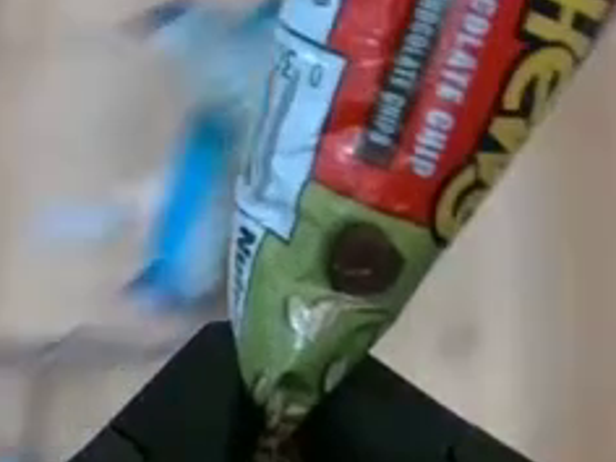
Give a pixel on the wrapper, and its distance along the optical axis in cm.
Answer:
(447,77), 6.7 cm

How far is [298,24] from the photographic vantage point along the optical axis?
0.069 metres

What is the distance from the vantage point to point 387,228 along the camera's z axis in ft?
0.235

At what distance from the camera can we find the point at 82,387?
0.310 m

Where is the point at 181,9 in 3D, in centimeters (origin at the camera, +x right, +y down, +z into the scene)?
(-5.4, -9.4, 35.1)

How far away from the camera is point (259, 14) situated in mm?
340

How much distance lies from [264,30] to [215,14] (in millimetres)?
24

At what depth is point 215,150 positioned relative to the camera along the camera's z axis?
327 millimetres

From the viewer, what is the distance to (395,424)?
0.077 m

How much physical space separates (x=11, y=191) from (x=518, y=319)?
20.6 centimetres

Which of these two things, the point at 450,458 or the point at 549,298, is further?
the point at 549,298

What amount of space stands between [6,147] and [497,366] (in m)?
0.219

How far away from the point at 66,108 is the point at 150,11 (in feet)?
0.180

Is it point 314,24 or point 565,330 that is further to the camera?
point 565,330

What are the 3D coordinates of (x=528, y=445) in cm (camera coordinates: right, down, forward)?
(6.6, 6.5, 27.0)

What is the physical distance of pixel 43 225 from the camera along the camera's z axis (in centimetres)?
33.6

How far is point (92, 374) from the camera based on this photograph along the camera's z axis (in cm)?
31.0

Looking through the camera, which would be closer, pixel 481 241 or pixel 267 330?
pixel 267 330
